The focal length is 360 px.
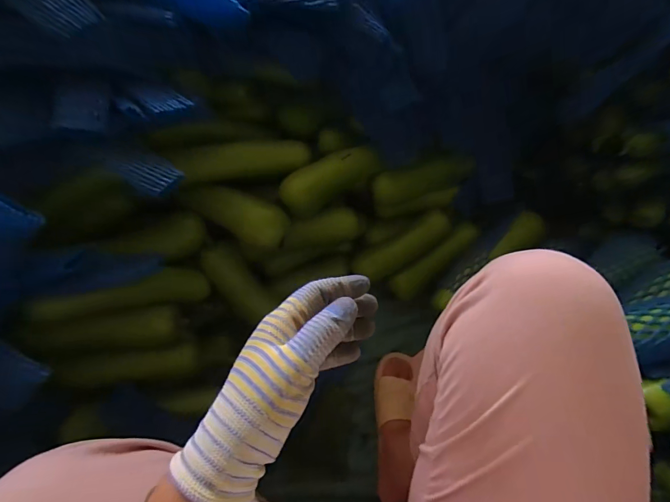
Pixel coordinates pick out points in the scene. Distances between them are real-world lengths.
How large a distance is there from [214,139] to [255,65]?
0.13m

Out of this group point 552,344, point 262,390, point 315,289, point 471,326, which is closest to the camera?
point 262,390

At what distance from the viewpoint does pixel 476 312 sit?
1.087 ft

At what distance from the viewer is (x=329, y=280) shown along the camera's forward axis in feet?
0.89

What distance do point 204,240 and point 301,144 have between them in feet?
0.73

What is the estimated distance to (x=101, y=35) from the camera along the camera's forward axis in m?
0.39

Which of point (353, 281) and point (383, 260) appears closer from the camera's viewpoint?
point (353, 281)

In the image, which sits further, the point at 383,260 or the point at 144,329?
the point at 383,260

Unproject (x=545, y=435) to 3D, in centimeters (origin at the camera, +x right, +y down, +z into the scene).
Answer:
(16.6, 14.6, 28.3)

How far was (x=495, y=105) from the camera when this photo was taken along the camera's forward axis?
58.8 cm

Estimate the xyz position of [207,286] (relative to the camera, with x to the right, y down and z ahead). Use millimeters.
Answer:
(-202, 56, 566)

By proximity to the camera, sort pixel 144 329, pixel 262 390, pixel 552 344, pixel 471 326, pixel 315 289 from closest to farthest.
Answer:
1. pixel 262 390
2. pixel 315 289
3. pixel 552 344
4. pixel 471 326
5. pixel 144 329

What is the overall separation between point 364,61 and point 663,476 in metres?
0.64

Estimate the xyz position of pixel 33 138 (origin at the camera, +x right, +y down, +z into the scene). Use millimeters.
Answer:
(-324, -121, 385)

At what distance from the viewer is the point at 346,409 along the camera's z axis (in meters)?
0.62

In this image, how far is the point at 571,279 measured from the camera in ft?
1.02

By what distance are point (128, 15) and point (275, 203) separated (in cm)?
28.0

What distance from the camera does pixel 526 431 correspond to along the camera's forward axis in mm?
290

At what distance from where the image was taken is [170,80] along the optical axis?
474mm

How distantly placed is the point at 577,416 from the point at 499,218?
42.6 centimetres

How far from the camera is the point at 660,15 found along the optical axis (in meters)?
0.49

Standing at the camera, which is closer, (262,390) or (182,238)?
(262,390)

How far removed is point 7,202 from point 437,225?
59.5 centimetres
